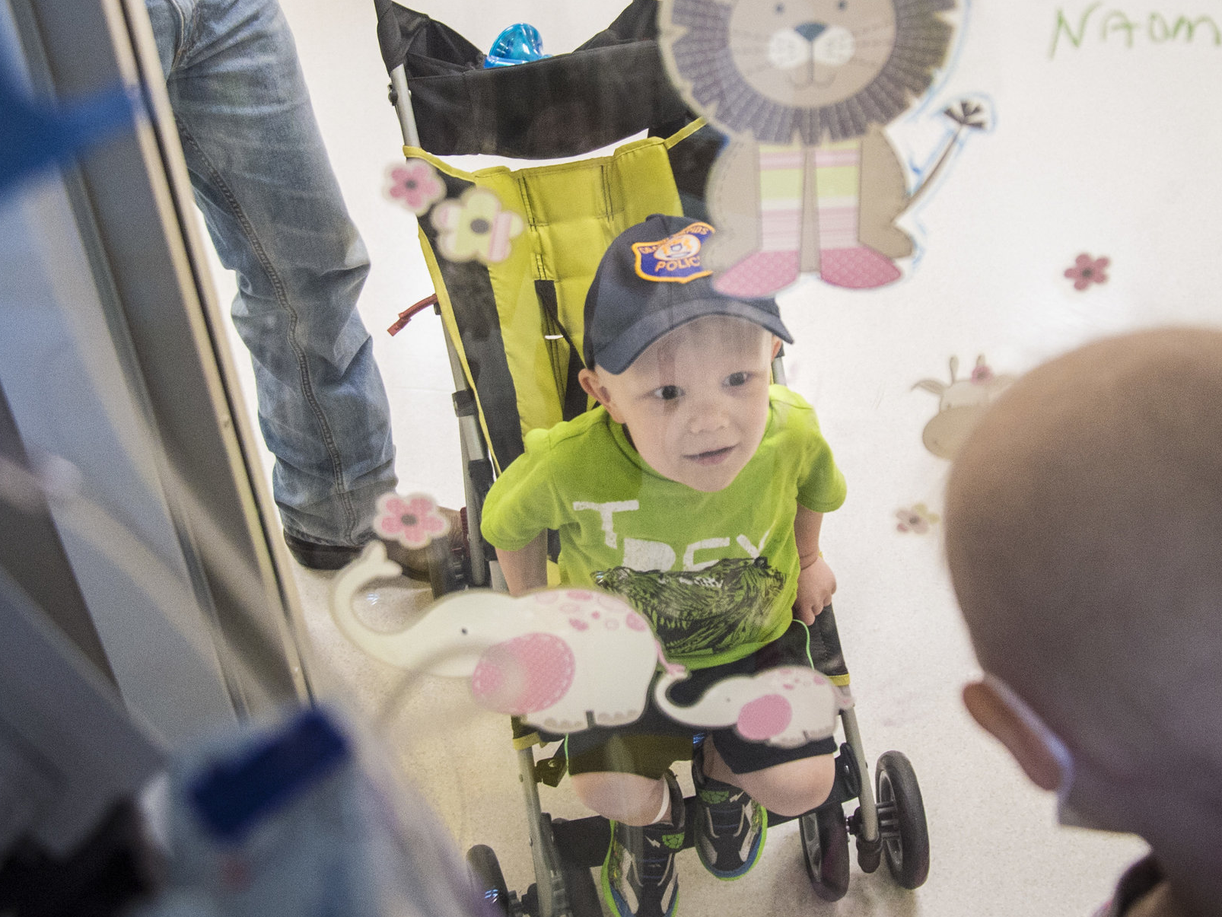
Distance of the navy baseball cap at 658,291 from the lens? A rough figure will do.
Along the camera's viewing axis, the navy baseball cap at 658,291 is 46 inches out.

